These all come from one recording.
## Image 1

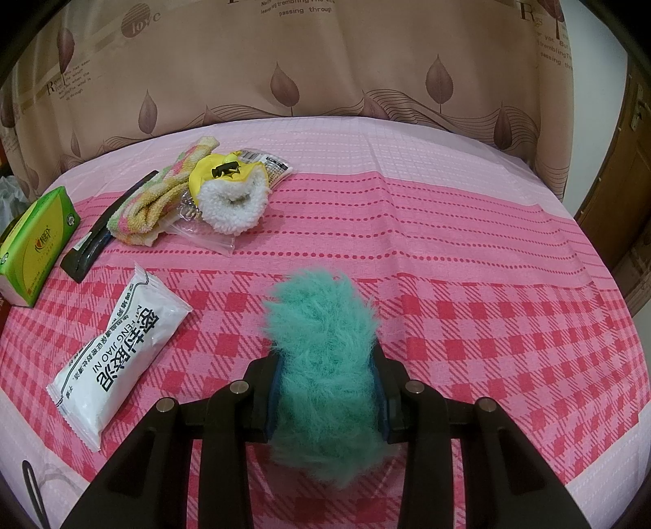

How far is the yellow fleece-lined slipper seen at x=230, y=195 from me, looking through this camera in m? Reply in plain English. From where the picture was taken, the yellow fleece-lined slipper seen at x=230, y=195 is about 0.143 metres away.
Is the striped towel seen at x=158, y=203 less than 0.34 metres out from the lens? Yes.
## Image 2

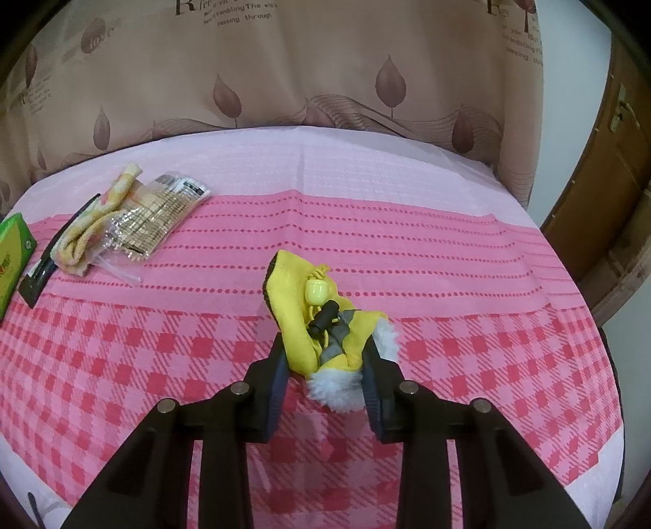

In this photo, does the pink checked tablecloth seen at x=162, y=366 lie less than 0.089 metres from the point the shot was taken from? No.
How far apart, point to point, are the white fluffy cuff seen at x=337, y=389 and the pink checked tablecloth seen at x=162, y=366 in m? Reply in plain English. The pink checked tablecloth seen at x=162, y=366 lies at a distance from the white fluffy cuff seen at x=337, y=389 of about 0.108 metres.
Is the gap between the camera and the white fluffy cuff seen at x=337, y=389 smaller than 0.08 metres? No.
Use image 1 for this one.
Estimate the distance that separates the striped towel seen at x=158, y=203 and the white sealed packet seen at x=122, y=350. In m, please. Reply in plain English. The white sealed packet seen at x=122, y=350 lies at a distance from the striped towel seen at x=158, y=203 of about 0.115 metres.
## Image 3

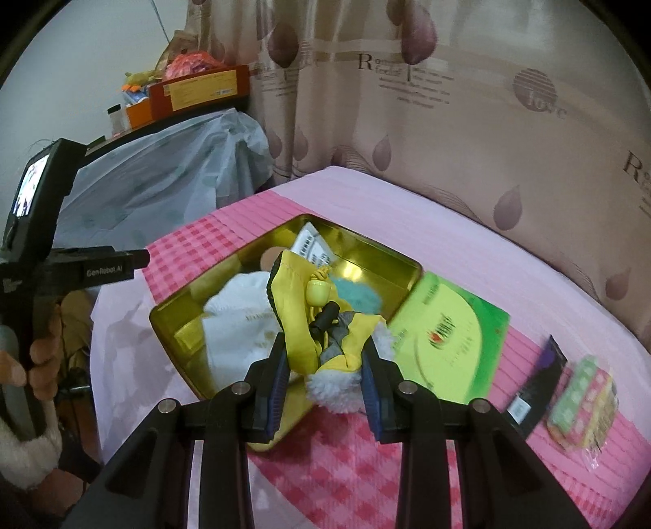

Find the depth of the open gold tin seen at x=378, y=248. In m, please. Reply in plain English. In camera coordinates, the open gold tin seen at x=378, y=248 has a depth of 0.289 metres.
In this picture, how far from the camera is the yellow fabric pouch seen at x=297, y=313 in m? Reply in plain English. The estimated depth of the yellow fabric pouch seen at x=297, y=313 from the camera is 0.116 metres.
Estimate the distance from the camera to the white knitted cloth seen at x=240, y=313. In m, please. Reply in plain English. The camera is separated from the white knitted cloth seen at x=240, y=313 by 0.191 metres.
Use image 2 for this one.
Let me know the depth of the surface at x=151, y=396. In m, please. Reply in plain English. The camera is separated from the surface at x=151, y=396 by 0.111 metres.
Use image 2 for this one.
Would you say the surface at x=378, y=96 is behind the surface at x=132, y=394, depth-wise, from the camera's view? Yes.
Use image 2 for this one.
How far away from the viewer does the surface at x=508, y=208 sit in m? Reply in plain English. The range from the camera to the surface at x=508, y=208 is 0.299 metres.
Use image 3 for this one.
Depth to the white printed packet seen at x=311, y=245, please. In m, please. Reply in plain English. The image puts the white printed packet seen at x=311, y=245 at a depth of 0.297 metres.
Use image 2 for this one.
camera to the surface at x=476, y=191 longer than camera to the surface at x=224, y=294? Yes.
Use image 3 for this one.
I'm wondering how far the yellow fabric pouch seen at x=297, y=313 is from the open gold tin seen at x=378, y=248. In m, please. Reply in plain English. Between the open gold tin seen at x=378, y=248 and the yellow fabric pouch seen at x=297, y=313, the distance is 0.196 metres.
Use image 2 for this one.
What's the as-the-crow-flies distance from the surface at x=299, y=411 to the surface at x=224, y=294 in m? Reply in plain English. A string stretched from the surface at x=299, y=411 to the surface at x=224, y=294 would measure 0.091 metres.
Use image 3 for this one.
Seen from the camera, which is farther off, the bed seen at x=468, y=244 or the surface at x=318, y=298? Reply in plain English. Seen from the camera, of the bed seen at x=468, y=244 and the surface at x=318, y=298 the further one is the bed seen at x=468, y=244.
